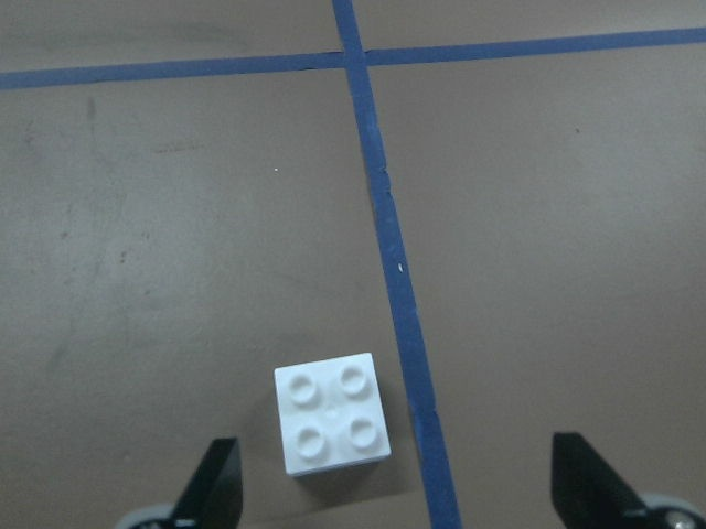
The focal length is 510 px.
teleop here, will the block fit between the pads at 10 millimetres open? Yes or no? no
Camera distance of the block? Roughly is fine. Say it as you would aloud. one hundred fifty-six millimetres
